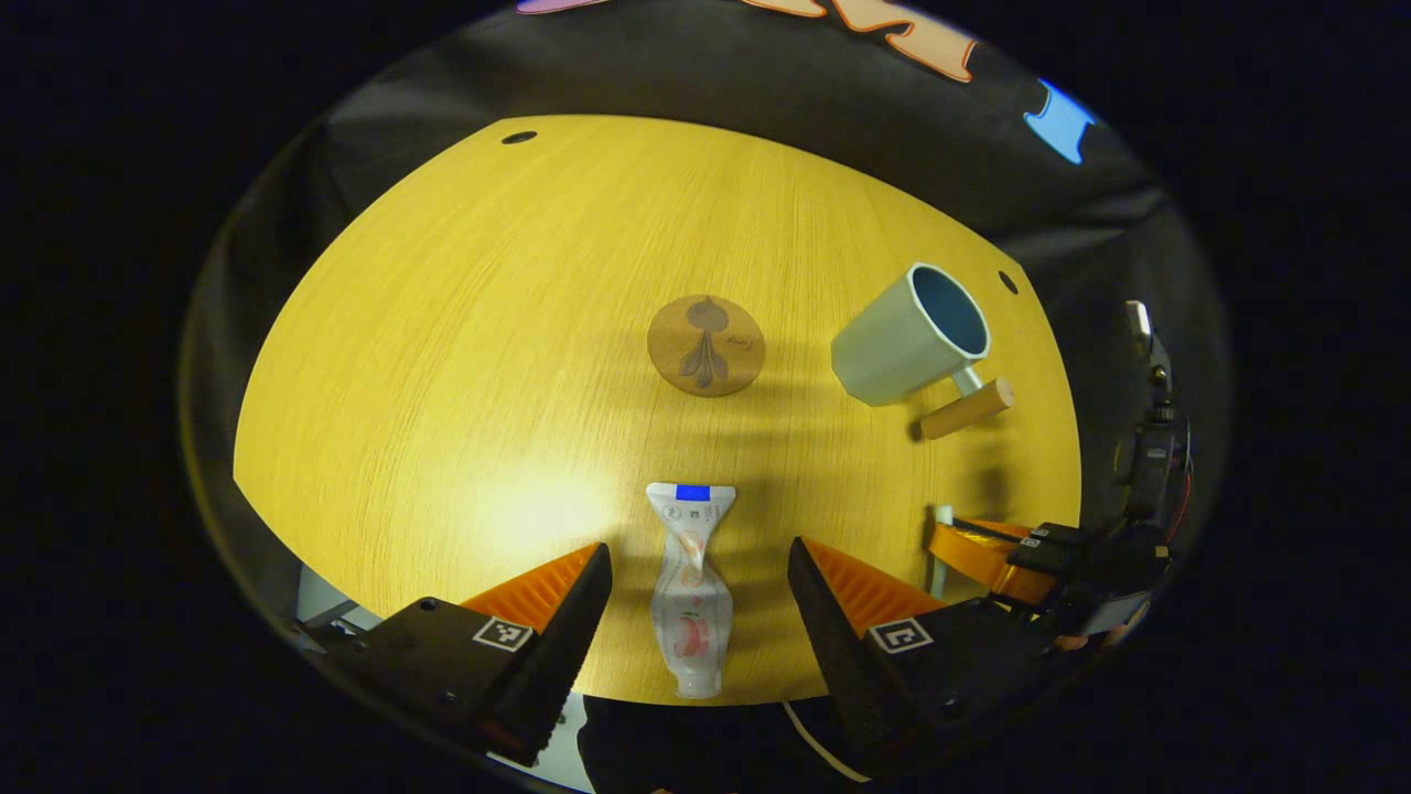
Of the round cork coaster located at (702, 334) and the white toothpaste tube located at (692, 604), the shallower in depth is the white toothpaste tube.
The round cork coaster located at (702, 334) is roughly 3 inches across.
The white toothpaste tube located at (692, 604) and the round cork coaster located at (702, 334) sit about 8 inches from each other.
